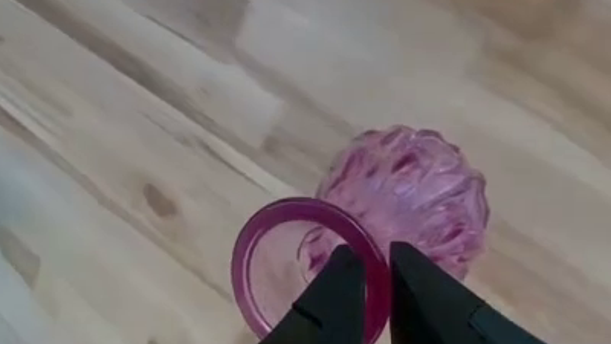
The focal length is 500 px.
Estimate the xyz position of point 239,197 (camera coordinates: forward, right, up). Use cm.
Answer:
(32.6, -4.3, -1.7)

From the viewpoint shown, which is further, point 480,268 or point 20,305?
point 20,305

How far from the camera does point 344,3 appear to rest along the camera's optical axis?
0.280m

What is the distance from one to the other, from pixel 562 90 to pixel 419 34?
7.7 cm

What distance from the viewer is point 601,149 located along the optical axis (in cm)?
22.6

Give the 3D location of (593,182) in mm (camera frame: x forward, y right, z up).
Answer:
(228, 137, -5)

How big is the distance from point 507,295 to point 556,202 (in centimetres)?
5.4

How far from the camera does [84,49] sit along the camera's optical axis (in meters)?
0.381

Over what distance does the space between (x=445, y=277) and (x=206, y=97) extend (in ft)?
0.886

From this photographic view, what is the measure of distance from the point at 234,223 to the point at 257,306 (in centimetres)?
22.2

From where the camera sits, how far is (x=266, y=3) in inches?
11.95

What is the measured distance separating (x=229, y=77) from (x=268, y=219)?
0.733ft

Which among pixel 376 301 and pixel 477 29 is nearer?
pixel 376 301

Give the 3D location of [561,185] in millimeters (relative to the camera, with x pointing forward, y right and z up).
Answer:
(235, 125, -7)

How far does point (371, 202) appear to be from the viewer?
13.4 cm

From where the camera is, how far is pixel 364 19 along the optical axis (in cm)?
27.6

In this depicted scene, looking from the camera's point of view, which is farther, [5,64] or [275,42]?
[5,64]

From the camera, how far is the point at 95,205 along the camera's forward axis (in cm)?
39.0

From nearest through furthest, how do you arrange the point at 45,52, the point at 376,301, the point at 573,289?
the point at 376,301 → the point at 573,289 → the point at 45,52

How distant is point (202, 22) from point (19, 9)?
18.8cm

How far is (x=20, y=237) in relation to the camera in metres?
0.438

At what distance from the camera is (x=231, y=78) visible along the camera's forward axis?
0.320 m

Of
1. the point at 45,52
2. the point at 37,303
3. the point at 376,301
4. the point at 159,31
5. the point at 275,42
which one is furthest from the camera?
the point at 37,303
